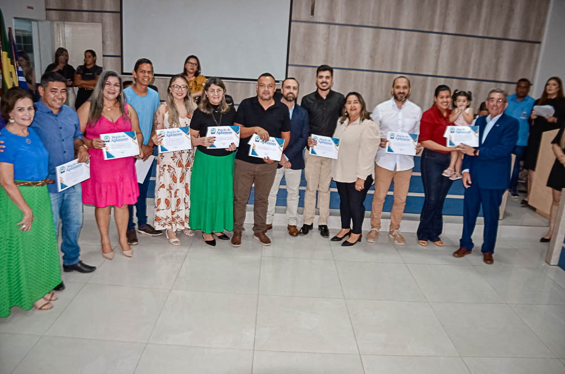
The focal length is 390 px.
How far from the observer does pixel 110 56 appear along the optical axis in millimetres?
7160

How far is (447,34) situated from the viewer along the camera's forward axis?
714cm

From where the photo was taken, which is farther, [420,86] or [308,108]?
[420,86]

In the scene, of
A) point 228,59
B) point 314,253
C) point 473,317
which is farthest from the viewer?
point 228,59

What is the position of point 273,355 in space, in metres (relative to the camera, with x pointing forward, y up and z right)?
(2.30, -0.98, -0.05)

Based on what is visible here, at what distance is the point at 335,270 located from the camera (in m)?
3.40

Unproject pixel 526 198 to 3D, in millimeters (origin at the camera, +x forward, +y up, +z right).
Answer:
(5109, -143, 3167)

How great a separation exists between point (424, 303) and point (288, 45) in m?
5.48

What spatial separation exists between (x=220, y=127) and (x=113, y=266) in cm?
145

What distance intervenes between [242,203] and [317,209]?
3.51 feet

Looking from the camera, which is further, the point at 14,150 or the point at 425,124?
the point at 425,124

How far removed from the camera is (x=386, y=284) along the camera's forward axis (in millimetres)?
3219

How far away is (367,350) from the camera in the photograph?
2402 mm

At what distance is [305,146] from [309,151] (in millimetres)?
112

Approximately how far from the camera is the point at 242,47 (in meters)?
7.20

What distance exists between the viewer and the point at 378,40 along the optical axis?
712cm

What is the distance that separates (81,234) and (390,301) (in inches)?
116

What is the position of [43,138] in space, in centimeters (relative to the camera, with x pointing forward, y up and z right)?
(263, 33, -160)

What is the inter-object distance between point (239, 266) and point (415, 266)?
159cm

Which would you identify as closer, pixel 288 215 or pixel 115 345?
pixel 115 345

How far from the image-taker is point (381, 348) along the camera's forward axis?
243 cm

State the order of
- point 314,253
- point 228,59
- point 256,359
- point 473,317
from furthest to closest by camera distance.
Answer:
point 228,59 → point 314,253 → point 473,317 → point 256,359

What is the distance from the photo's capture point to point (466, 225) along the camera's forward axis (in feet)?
12.5
